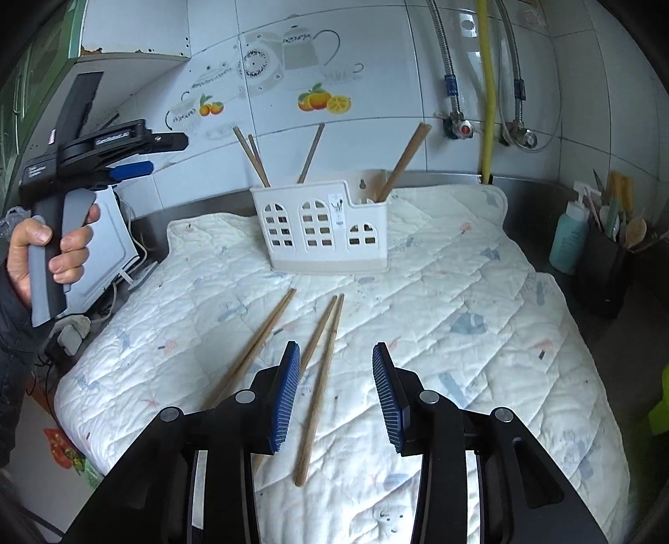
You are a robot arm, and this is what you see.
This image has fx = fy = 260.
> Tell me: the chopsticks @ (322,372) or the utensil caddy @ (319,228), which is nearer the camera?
Should be the chopsticks.
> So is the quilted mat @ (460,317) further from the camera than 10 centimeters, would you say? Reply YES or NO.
YES
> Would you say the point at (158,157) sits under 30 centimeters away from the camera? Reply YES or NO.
NO
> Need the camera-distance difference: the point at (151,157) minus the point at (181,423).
42.3 centimeters behind.
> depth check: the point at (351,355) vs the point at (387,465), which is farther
The point at (351,355), by depth.
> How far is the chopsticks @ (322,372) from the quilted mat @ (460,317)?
Roughly 17.1 centimeters.
